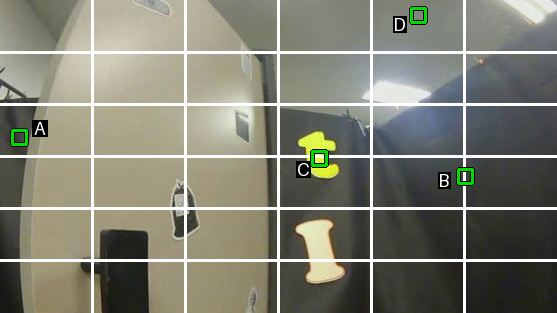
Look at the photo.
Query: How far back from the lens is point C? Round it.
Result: The picture puts point C at a depth of 1.5 m.
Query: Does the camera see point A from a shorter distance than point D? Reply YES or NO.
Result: YES.
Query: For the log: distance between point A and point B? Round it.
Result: A string stretched from point A to point B would measure 1.7 m.
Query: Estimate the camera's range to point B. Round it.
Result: The depth of point B is 0.9 m.
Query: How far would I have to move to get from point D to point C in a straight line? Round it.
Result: A straight line from point D to point C would be 2.0 m long.
